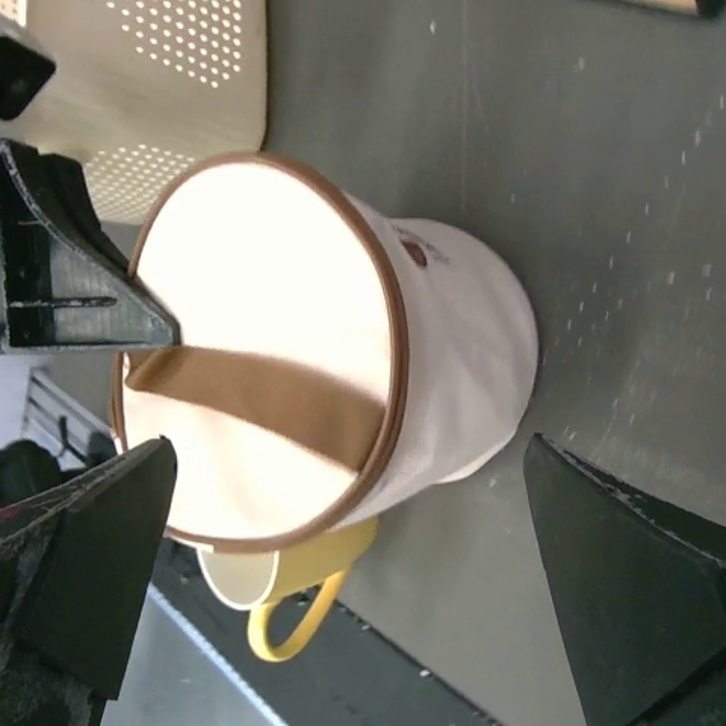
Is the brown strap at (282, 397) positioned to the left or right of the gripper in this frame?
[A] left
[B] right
[A]
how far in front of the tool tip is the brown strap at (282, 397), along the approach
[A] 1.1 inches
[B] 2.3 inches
[B]
